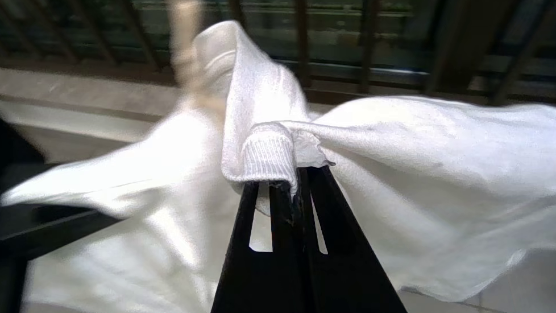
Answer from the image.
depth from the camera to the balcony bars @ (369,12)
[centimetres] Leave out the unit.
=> 64.2
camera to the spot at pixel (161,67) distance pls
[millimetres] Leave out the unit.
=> 918
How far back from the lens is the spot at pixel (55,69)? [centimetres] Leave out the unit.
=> 100.5
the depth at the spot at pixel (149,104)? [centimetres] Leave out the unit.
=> 94.7
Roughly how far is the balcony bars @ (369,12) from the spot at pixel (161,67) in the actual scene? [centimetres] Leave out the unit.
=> 53.3
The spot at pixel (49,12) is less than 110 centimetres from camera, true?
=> yes
